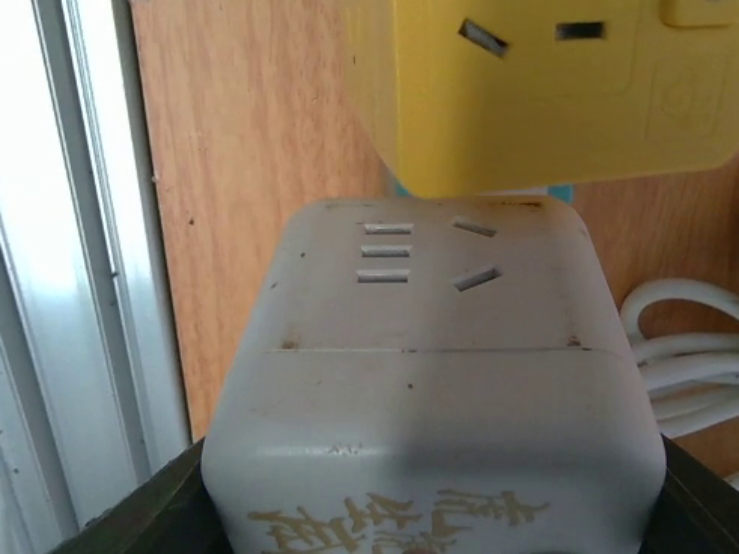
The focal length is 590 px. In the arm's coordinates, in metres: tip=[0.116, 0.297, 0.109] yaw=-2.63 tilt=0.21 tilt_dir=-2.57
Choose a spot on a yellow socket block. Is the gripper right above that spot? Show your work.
Yellow socket block: pixel (550, 35)
Going straight down, the gripper lands at: (431, 455)
Offset right in the picture ≈ 0.019 m
Offset up in the picture ≈ 0.063 m
Picture right, in the arm's axes = (cos(yaw), sin(yaw)) = (cos(-2.63), sin(-2.63)) = (-0.872, -0.490)
Picture up, in the arm's axes = (-sin(yaw), cos(yaw)) = (0.490, -0.872)
Move = offset right × picture right + offset up × picture up = 0.019 × (-0.872, -0.490) + 0.063 × (0.490, -0.872) = (0.014, -0.064) m
New position = tip + move = (0.116, 0.297) + (0.014, -0.064) = (0.130, 0.233) m
Distance to move = √(0.014² + (-0.064)²) = 0.066 m
Lined up (within 0.02 m)? 0.066 ≥ 0.02, so no
